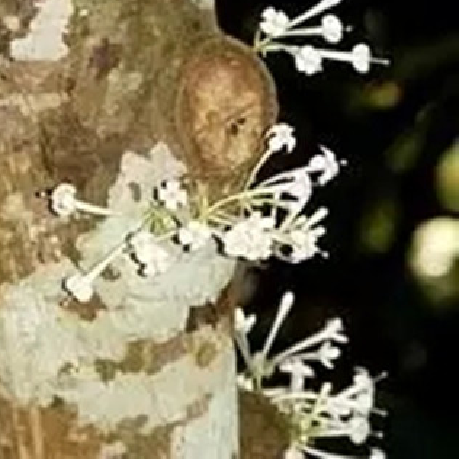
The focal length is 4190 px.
- Looking at the knot on trunk located at (224,108), how wide is it? No need to be exact.
- 18 mm
- Measure longest side of the flower cluster located at (214,220). No need to be exact.
- 54 mm
- From this vantage point, how far off is the flower cluster located at (214,220)? No need to be exact.
- 784 mm
- For this image, determine the depth of the knot on trunk located at (224,108). No need to be exact.
- 773 mm
- The knot on trunk located at (224,108) — how long is it? No need to be exact.
- 26 mm
